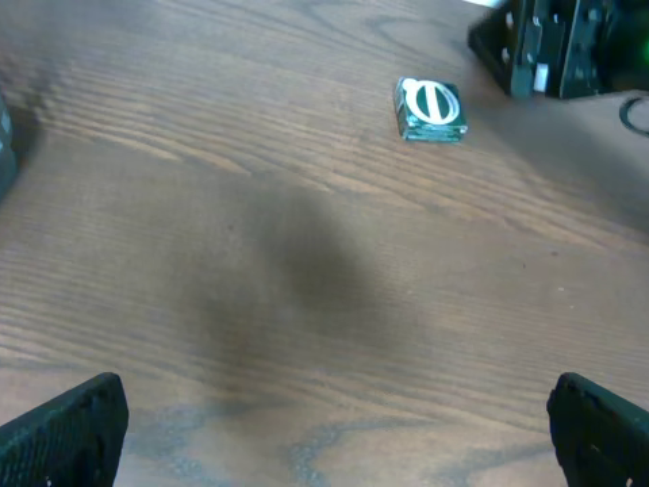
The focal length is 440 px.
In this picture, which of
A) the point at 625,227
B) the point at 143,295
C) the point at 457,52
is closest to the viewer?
the point at 143,295

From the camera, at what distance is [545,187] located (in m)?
0.44

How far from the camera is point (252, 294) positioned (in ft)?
1.11

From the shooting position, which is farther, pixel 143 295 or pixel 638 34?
pixel 143 295

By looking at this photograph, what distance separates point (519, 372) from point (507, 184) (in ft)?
0.61

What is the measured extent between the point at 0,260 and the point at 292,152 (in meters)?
0.24

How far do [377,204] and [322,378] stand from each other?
0.16 meters

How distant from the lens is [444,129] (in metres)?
0.43

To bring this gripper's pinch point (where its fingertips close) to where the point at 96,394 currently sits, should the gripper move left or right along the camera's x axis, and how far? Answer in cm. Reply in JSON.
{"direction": "left", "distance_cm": 4.7}

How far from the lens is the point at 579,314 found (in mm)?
381

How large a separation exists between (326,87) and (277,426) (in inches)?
12.84

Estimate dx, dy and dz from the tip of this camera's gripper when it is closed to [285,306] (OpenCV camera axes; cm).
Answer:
(-3.1, 1.5, 24.4)

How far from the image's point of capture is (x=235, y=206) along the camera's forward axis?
0.37 m

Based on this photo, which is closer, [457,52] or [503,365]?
[503,365]

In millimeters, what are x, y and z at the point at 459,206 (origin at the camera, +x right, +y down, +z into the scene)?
(127, -35, 412)

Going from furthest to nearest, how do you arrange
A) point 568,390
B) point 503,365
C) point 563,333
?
point 563,333, point 503,365, point 568,390

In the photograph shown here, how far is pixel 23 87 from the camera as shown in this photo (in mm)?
389

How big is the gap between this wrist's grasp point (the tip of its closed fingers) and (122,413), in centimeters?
4.7

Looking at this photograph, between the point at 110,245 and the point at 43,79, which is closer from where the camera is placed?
the point at 110,245

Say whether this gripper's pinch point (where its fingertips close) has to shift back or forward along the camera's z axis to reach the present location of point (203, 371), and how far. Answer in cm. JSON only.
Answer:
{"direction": "forward", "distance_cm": 21.2}

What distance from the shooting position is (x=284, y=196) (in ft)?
1.26

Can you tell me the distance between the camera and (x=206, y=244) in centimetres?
35.1

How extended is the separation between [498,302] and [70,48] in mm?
458

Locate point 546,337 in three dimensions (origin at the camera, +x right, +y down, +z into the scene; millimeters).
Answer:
(188, 79, 365)

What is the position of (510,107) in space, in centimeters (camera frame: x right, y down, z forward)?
(21.0, -15.3, 48.8)

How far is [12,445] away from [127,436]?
245mm

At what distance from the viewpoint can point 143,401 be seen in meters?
0.29
